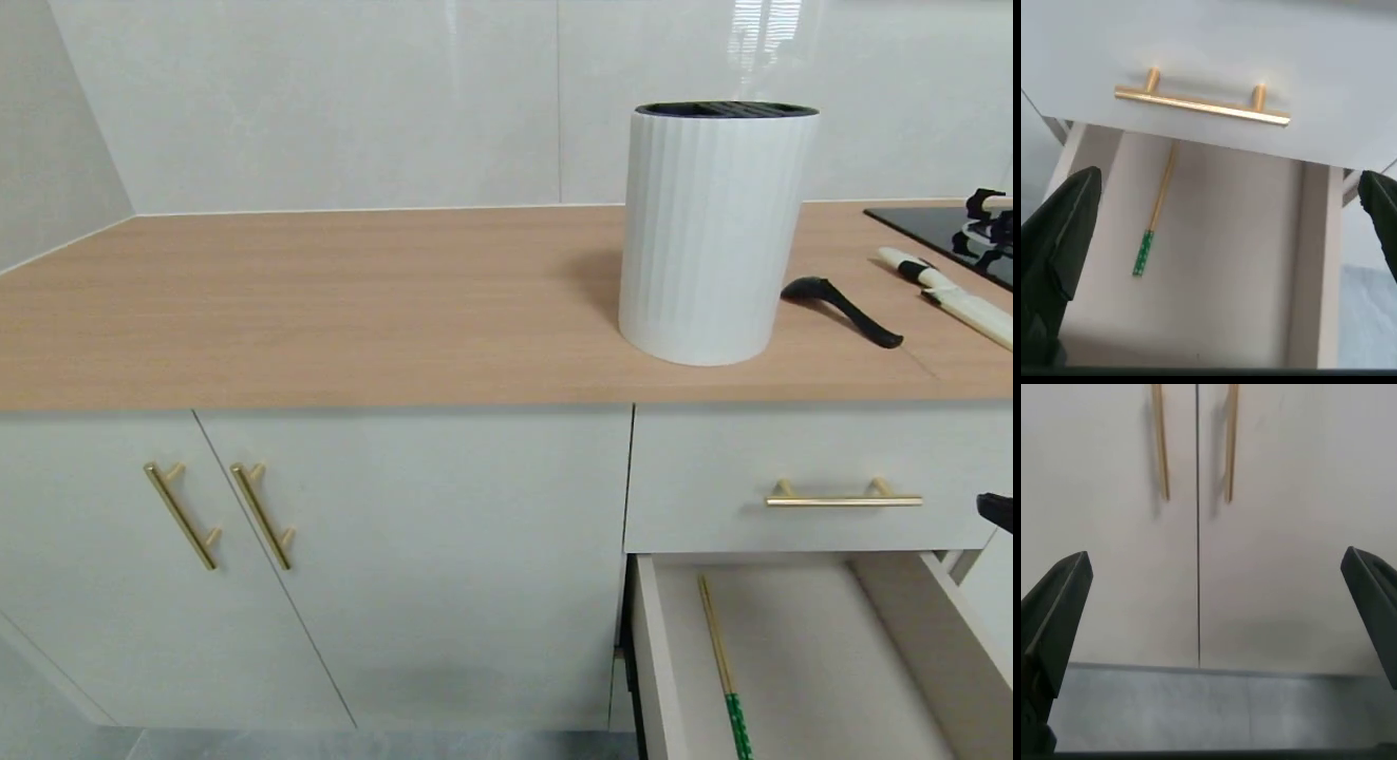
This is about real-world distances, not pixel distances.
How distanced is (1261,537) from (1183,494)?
12.2cm

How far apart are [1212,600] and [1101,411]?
31.8cm

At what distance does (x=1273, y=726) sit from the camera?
730mm

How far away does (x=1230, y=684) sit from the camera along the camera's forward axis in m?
0.781

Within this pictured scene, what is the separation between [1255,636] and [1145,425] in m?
0.403

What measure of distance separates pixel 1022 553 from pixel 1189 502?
27.2 cm

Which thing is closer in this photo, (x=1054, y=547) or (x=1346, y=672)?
(x=1054, y=547)

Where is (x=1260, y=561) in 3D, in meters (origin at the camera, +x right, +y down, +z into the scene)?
(0.074, -0.015, 0.499)

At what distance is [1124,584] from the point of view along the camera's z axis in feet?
1.756

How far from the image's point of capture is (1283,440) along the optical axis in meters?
0.378

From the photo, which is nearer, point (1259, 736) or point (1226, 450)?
point (1226, 450)

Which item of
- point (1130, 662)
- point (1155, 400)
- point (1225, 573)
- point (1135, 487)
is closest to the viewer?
point (1155, 400)

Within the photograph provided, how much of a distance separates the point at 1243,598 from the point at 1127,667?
0.396 m

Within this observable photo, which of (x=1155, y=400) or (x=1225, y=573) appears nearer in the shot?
(x=1155, y=400)

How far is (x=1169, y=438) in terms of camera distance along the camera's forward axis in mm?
377

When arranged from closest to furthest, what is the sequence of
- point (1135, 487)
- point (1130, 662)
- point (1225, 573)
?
point (1135, 487) < point (1225, 573) < point (1130, 662)

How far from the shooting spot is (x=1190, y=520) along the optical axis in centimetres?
45.1

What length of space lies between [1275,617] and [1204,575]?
153 mm

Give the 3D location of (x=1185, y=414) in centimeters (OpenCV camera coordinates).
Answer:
(-2.5, -16.6, 35.9)

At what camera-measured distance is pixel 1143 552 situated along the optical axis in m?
0.490

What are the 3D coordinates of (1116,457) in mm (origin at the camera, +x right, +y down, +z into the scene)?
(-108, -133, 393)

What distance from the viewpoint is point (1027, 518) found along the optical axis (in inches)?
17.92

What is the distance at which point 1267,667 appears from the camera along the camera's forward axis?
69.1 cm
